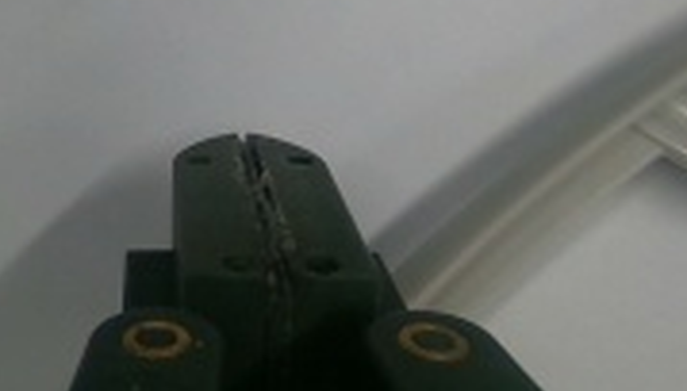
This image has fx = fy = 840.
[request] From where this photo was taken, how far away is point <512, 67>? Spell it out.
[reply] Five inches.
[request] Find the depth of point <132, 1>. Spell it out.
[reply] Five inches.
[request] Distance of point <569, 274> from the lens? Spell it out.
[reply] Four inches.
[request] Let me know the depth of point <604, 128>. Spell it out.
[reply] Five inches.
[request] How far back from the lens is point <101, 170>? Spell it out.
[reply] Five inches.
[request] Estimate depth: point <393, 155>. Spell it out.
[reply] Five inches.
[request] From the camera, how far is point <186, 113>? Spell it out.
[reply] Five inches.
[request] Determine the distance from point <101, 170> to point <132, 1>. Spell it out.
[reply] One inch.
